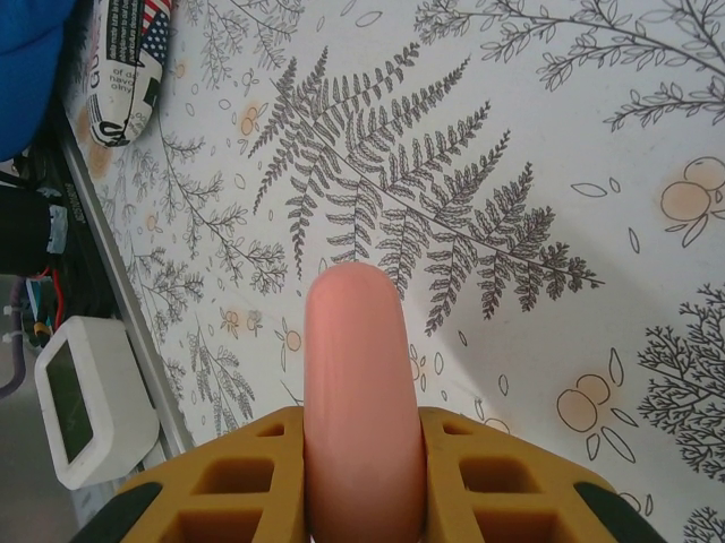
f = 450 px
What's the depth of point (531, 141) in this frame (meters)? No need to be exact. Point (531, 141) has a depth from the camera of 0.13 metres.
Please verify whether the lens is less than 0.14 metres from the closed case seen at (354, 339). Write 1 for yes and 0 for no. 1
Checking: how far is the closed case seen at (354, 339) from point (20, 283) (meters)? No need to be exact. The direct distance between the closed case seen at (354, 339) and point (20, 283) works out to 0.42 metres.
Are the camera and point (496, 154) separated by more than 0.1 metres? Write 1 for yes and 0 for no. 1
